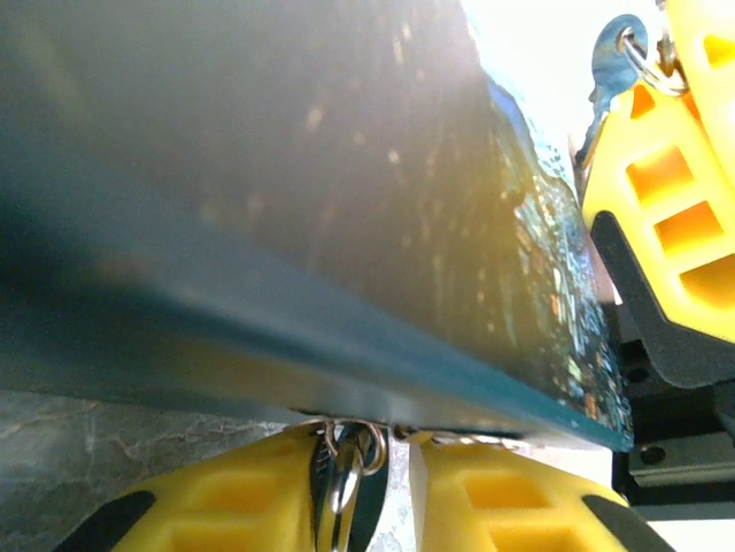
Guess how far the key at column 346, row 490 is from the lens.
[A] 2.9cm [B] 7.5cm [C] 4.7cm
[B]
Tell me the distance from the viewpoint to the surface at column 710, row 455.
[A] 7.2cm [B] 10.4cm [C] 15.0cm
[B]
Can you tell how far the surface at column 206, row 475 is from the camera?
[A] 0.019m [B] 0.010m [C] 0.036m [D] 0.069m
[D]
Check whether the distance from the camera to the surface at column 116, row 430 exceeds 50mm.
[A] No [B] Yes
[B]
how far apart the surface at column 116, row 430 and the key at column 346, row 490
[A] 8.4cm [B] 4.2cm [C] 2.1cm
[B]
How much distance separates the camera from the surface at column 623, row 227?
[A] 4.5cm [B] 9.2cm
[B]
